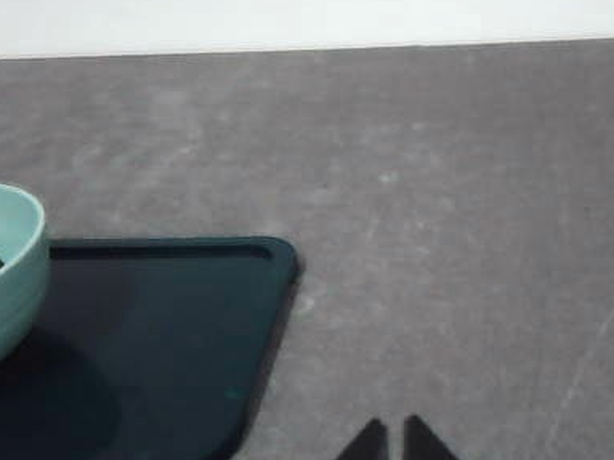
estimated depth of the spot at pixel [148, 363]	32.4 centimeters
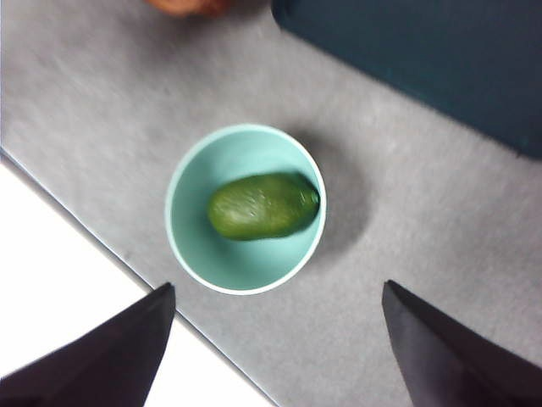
estimated depth of the spot at pixel [240, 230]	27.7 centimeters
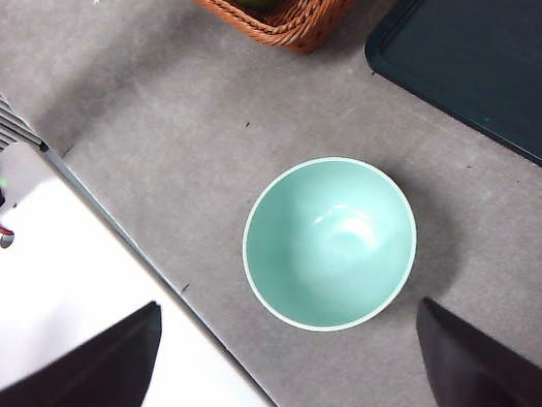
estimated depth of the spot at pixel [362, 388]	32.4 centimeters
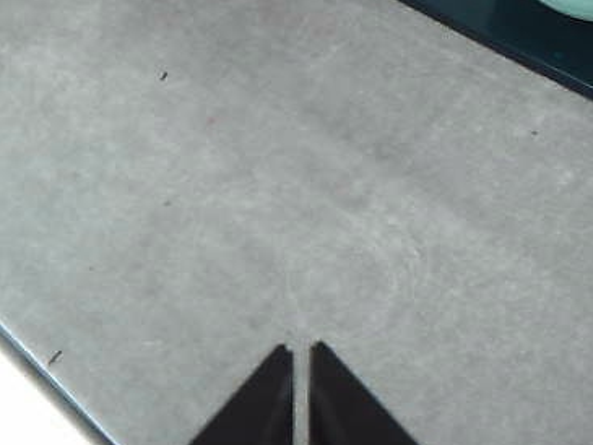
estimated depth of the spot at pixel [343, 250]	33.7 centimeters
